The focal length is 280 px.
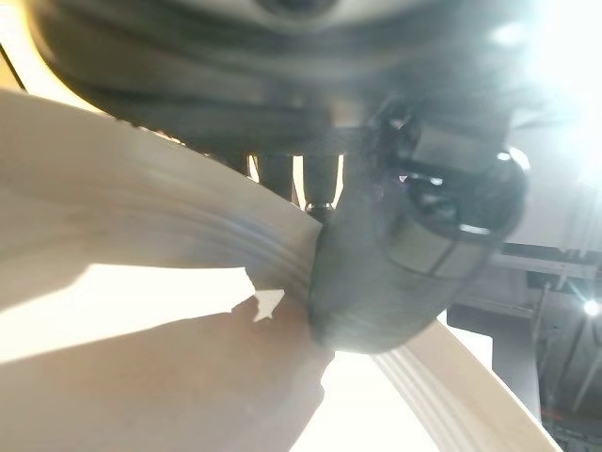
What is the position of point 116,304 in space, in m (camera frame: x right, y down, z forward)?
(-0.062, 0.020, 0.089)

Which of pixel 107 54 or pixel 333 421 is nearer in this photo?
pixel 107 54

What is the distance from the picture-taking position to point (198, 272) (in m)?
0.105

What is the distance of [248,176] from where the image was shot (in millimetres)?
90

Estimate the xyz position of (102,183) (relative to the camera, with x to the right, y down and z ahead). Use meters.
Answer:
(-0.056, -0.015, 0.076)

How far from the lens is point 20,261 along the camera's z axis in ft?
0.245

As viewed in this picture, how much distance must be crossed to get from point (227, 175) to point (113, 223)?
0.037 metres

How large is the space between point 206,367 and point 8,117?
0.079m

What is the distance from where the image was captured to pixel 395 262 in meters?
0.062

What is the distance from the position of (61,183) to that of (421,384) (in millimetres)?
118

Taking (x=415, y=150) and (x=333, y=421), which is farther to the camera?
(x=333, y=421)

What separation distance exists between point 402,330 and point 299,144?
0.056 metres

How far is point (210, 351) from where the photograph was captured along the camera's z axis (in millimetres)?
94

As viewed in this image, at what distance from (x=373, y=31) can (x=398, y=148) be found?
0.018 m

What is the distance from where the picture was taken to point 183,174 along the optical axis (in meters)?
0.081

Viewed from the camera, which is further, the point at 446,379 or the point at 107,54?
the point at 446,379

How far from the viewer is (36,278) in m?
0.074

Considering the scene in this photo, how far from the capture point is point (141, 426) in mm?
70

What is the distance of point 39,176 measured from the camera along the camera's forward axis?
0.222ft

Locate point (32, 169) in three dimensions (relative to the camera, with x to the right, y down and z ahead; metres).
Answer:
(-0.065, -0.016, 0.065)
